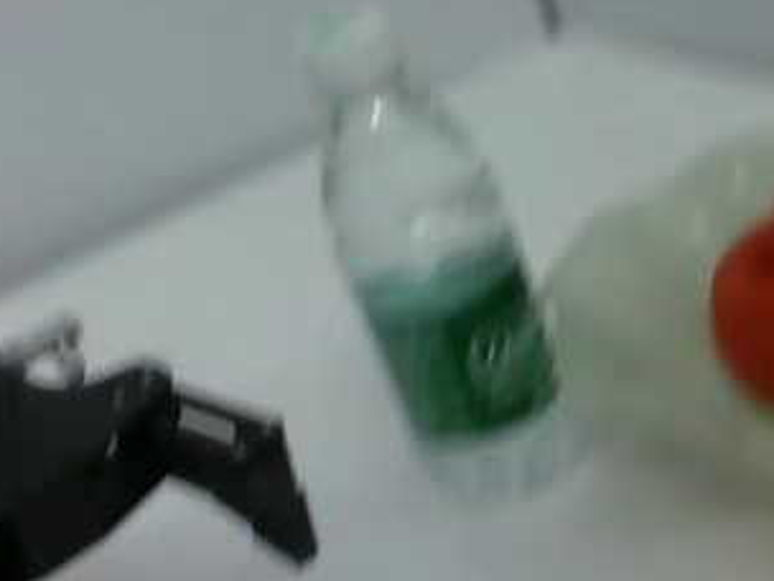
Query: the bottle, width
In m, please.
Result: 0.056 m
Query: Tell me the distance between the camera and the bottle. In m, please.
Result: 0.497 m
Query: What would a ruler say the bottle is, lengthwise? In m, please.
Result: 0.174 m
